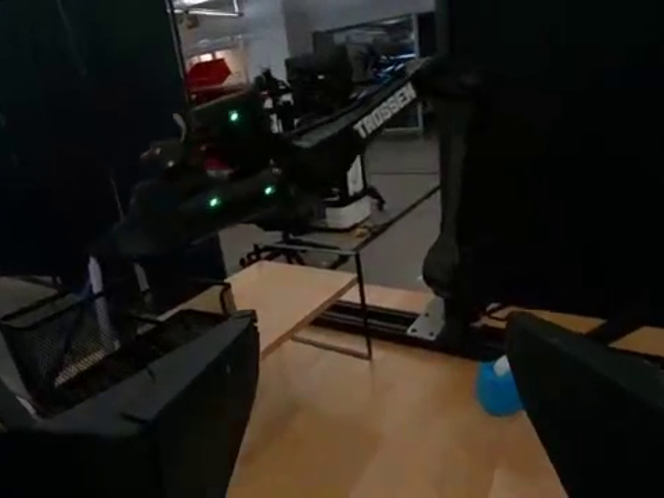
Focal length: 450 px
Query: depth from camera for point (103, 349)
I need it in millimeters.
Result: 499 mm
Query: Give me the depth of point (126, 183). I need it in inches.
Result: 86.0 in
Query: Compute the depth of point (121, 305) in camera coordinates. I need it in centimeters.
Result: 50.1 cm
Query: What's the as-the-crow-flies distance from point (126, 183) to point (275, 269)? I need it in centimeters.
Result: 173.6 cm
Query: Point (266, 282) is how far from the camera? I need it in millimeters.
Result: 690 mm
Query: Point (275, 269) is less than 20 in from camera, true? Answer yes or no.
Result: No
